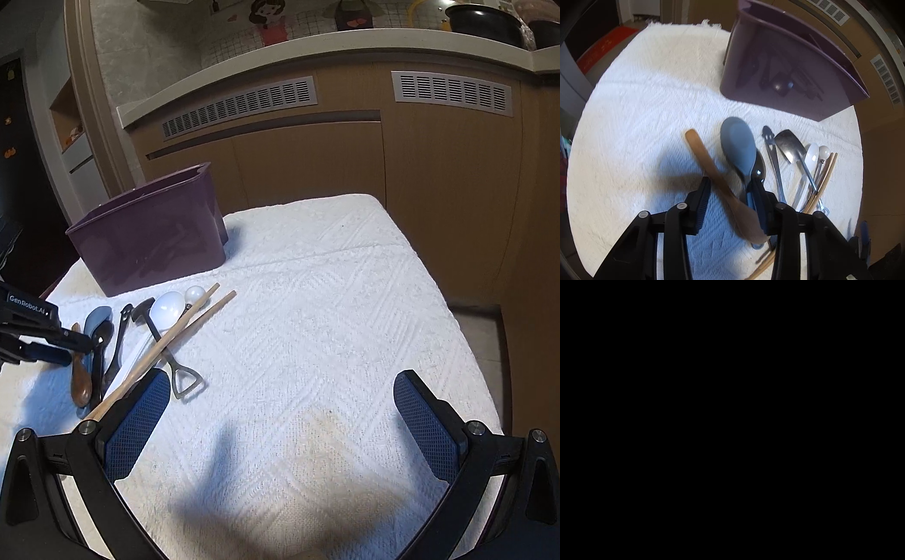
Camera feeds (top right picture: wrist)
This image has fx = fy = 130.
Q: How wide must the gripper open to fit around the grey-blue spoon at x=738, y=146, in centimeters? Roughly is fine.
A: That'd be about 3 cm.
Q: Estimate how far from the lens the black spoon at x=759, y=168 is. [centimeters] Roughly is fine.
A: Around 14 cm.
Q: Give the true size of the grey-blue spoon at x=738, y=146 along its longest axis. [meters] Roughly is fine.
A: About 0.06 m, I think.
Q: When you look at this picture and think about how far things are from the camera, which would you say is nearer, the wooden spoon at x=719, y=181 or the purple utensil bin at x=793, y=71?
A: The purple utensil bin.
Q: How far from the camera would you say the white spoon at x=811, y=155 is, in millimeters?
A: That's 159 mm.
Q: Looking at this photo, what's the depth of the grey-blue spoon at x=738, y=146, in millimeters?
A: Depth: 126 mm.
